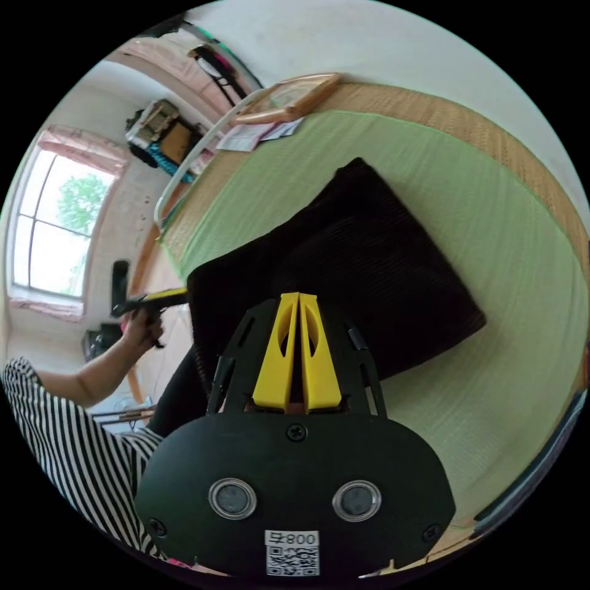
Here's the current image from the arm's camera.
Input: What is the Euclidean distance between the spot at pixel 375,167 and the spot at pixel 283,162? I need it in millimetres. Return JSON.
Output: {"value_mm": 386}
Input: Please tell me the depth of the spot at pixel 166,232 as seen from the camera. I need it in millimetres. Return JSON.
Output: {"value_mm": 1007}
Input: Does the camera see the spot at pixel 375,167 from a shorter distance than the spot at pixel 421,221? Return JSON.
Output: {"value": false}
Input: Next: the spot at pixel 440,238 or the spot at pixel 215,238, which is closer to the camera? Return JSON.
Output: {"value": "spot at pixel 440,238"}
